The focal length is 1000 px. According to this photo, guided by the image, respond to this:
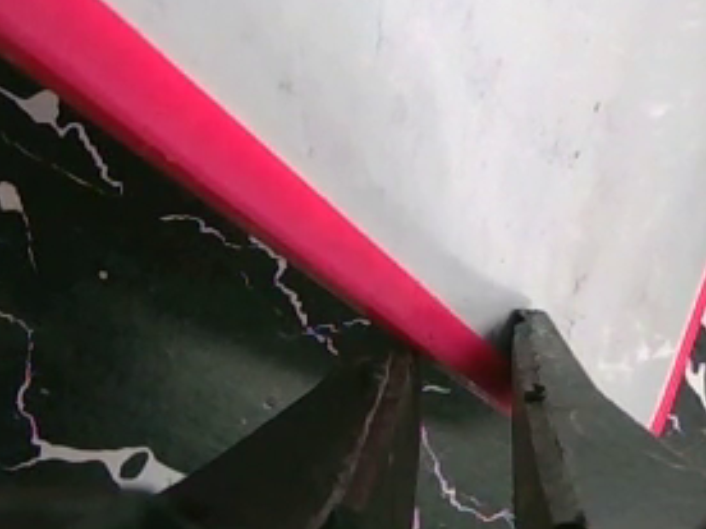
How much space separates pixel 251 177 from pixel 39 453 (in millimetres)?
160

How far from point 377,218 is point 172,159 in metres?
0.034

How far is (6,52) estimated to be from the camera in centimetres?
6.4

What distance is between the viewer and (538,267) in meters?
0.150

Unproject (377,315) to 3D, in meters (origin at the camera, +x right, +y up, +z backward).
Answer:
(0.003, -0.006, -0.111)

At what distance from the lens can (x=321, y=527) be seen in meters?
0.071

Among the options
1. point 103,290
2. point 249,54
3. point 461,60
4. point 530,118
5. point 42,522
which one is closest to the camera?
point 42,522

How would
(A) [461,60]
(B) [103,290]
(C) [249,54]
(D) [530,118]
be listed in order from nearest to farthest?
(C) [249,54]
(A) [461,60]
(D) [530,118]
(B) [103,290]

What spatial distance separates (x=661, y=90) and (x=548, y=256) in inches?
1.87

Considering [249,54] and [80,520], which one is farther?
[249,54]

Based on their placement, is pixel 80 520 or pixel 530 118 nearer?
pixel 80 520

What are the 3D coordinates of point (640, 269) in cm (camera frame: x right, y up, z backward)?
(5.8, -0.1, -19.6)

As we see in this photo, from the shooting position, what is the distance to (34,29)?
0.211 feet

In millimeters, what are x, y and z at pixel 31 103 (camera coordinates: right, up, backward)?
(-69, 35, -224)

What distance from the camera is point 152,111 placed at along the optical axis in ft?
0.244

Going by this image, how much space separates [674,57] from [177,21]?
12.8 centimetres

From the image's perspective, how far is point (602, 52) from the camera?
0.148m

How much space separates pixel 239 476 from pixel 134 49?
0.119 feet

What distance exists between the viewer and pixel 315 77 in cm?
9.1

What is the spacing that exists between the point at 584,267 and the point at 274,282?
3.79 inches

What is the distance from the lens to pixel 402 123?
4.16 inches

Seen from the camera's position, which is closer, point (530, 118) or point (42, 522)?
point (42, 522)

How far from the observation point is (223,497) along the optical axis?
0.264 ft
